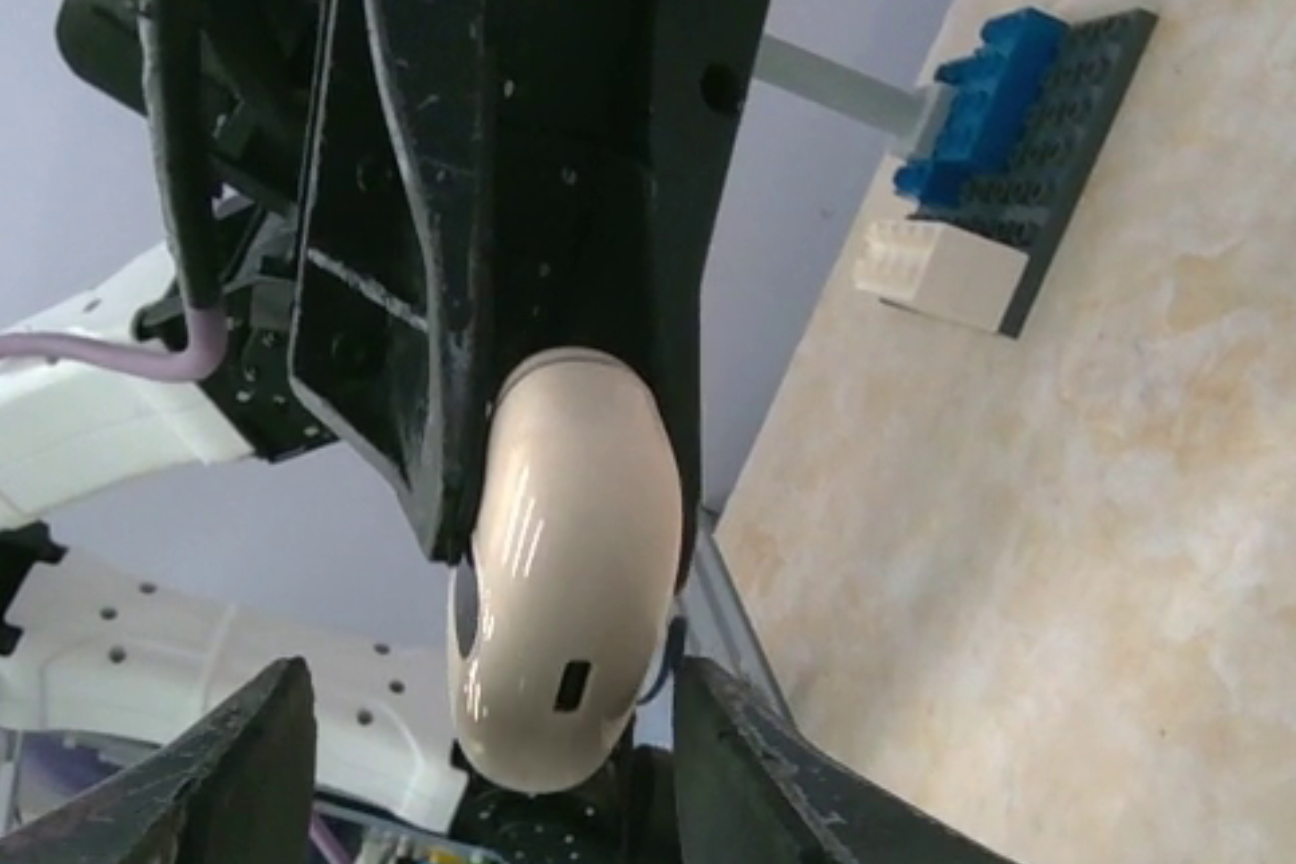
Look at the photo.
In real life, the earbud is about five centimetres long.
